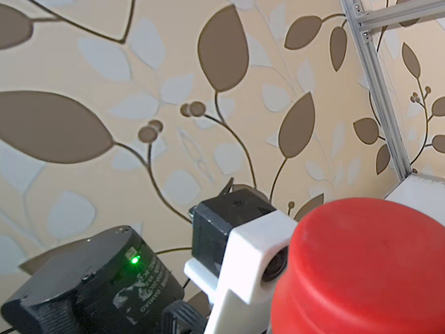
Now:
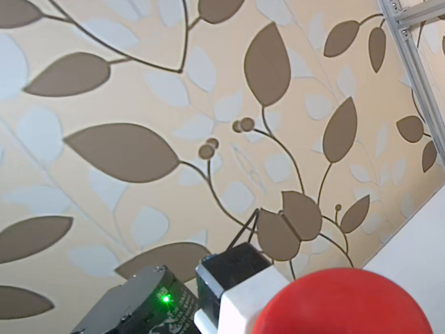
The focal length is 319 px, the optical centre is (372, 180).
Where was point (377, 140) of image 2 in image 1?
[333, 139]
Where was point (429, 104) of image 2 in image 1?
[385, 108]
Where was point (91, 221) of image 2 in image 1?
out of view
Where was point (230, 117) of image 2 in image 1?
[179, 100]
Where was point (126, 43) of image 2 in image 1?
[56, 1]
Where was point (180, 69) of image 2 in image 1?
[122, 40]
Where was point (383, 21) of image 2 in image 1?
[345, 22]
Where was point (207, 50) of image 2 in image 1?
[155, 23]
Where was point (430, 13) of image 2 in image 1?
[392, 18]
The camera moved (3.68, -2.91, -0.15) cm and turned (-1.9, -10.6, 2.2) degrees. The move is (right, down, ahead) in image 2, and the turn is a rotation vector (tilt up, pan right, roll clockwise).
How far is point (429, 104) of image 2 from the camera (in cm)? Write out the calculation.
Match in image 1: (385, 108)
Lens distortion: small, but non-square pixels can throw off triangulation
Depth by eye ≈ 86.9 cm
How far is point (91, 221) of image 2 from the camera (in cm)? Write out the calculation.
Match in image 1: out of view, so can't triangulate
Depth by eye ≈ 54.8 cm
